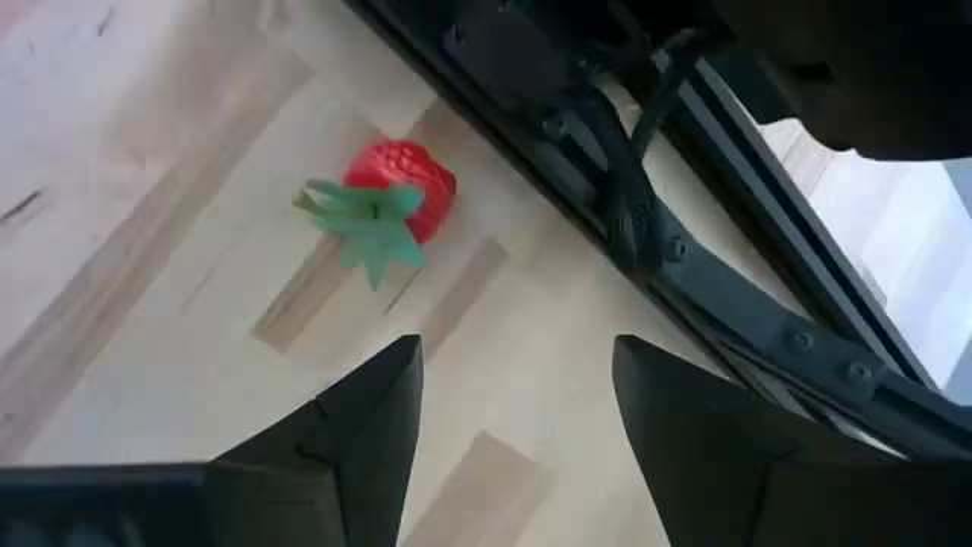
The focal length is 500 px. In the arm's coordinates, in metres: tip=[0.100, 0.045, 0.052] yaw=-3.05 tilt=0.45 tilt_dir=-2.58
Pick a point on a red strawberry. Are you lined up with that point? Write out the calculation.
Red strawberry: at (392, 161)
Going straight down, the gripper lands at: (435, 296)
Offset right in the picture ≈ -0.015 m
Offset up in the picture ≈ 0.045 m
Picture right, in the arm's axes = (cos(yaw), sin(yaw)) = (cos(-3.05), sin(-3.05)) = (-0.996, -0.091)
Picture up, in the arm's axes = (-sin(yaw), cos(yaw)) = (0.091, -0.996)
Move = offset right · picture right + offset up · picture up = -0.015 · (-0.996, -0.091) + 0.045 · (0.091, -0.996) = (0.019, -0.043) m
Goal = tip + move = (0.100, 0.045) + (0.019, -0.043) = (0.119, 0.002) m
Distance to move = √(0.019² + (-0.043)²) = 0.047 m
Lined up (within 0.02 m)? 0.047 ≥ 0.02, so no
